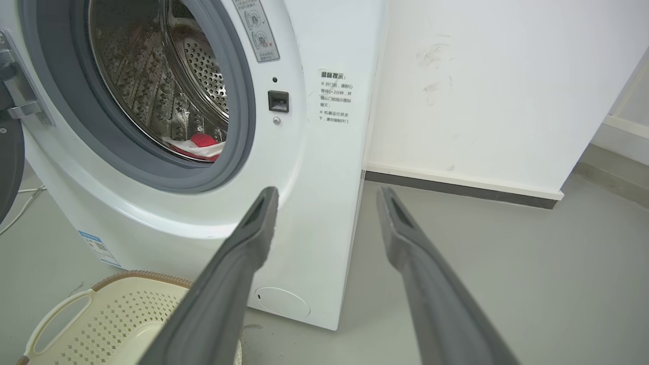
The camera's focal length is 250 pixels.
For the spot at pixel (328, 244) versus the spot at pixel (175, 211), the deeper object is the spot at pixel (175, 211).
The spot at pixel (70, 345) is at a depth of 391 mm.
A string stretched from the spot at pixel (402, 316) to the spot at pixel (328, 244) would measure 344 mm.
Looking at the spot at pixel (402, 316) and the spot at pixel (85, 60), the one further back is the spot at pixel (402, 316).
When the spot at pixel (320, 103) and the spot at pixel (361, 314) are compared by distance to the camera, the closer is the spot at pixel (320, 103).
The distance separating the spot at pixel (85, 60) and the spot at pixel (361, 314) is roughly 714 mm.
